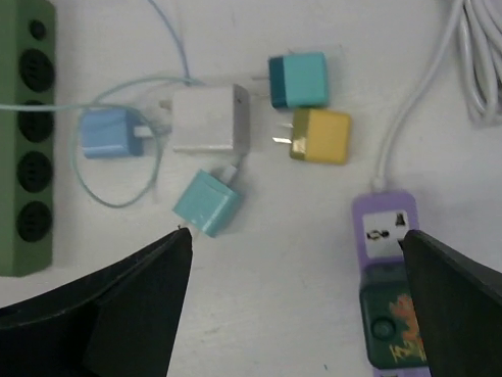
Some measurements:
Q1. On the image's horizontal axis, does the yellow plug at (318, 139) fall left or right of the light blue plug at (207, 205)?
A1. right

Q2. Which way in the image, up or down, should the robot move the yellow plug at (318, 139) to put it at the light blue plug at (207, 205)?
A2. down

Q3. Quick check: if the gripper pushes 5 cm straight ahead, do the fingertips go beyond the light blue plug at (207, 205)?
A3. no

